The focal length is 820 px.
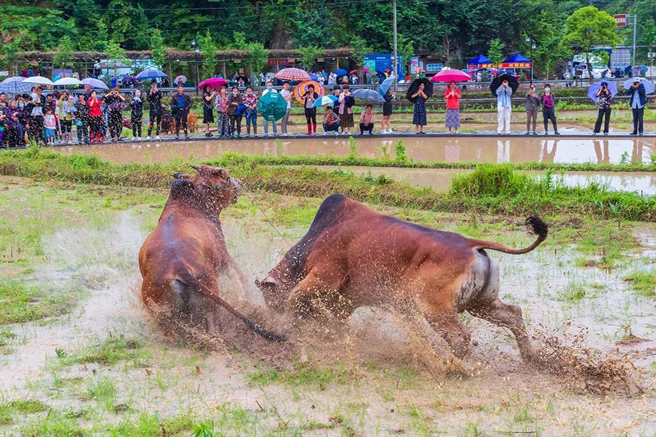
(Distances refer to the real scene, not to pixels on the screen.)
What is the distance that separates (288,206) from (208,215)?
425cm

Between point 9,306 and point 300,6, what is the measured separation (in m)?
37.5

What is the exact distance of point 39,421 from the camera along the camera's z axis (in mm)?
4852

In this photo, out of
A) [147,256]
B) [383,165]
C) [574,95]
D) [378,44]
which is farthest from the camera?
[378,44]

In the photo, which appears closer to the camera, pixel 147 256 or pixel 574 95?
pixel 147 256

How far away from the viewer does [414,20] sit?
42188 mm

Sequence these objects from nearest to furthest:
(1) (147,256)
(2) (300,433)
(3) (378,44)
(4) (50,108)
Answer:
(2) (300,433) → (1) (147,256) → (4) (50,108) → (3) (378,44)

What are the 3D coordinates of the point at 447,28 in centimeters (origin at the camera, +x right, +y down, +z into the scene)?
(623, -992, 4266)

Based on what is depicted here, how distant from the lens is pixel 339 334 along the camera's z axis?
245 inches

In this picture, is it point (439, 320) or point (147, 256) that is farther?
point (147, 256)

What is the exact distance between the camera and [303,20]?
42.5m

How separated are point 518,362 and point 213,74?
33.5 meters

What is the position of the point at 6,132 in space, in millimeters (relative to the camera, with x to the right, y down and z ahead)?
(-7670, -2061, 19500)

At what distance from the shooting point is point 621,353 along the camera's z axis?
584cm

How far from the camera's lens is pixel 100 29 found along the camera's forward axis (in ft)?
130

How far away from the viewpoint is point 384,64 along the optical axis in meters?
39.0

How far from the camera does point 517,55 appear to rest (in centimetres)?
4041

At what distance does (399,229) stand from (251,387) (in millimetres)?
1502

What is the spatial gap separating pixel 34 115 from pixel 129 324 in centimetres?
1530

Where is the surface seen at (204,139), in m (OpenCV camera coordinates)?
(-3.28, -2.10, 21.62)

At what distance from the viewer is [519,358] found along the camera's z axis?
5859 millimetres

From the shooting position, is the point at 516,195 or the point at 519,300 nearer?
the point at 519,300

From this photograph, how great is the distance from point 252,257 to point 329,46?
35.1 m
